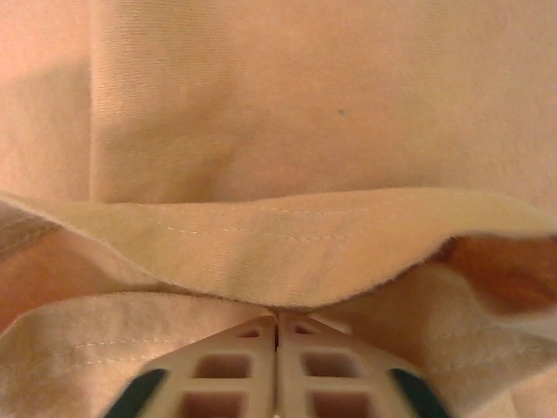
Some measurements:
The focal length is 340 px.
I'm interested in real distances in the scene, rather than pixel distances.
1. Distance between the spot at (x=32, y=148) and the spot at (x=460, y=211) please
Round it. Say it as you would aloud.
Twelve centimetres
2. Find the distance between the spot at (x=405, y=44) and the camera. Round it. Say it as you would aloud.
Nine centimetres
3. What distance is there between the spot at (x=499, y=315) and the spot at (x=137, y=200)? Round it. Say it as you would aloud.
Nine centimetres
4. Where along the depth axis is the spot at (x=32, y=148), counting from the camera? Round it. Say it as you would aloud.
Eleven centimetres
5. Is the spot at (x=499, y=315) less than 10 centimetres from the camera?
Yes
